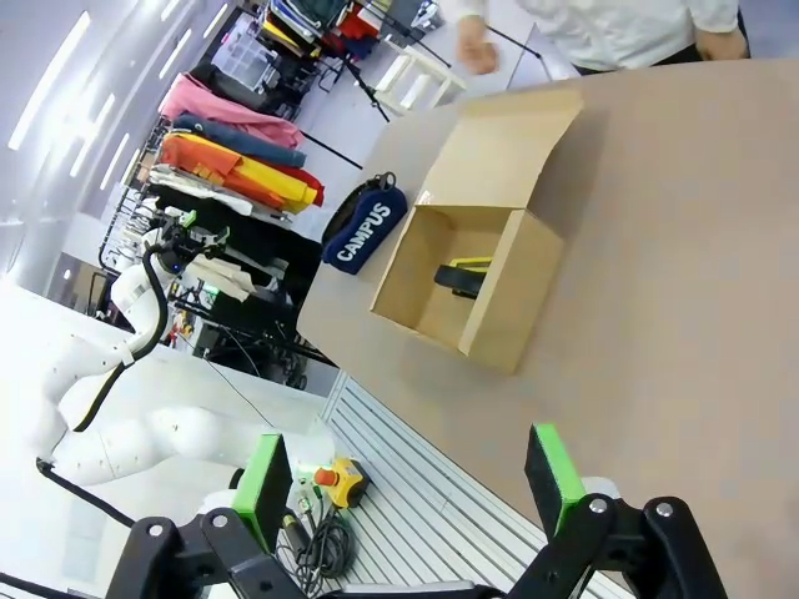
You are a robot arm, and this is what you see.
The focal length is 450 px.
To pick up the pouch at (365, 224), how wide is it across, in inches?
4.5 inches
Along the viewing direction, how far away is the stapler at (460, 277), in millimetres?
616 millimetres
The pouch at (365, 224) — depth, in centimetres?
87.5 centimetres
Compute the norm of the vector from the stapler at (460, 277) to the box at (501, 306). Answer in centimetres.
12.4 centimetres
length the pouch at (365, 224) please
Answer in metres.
0.214 metres
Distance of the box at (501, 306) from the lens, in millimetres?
504 millimetres
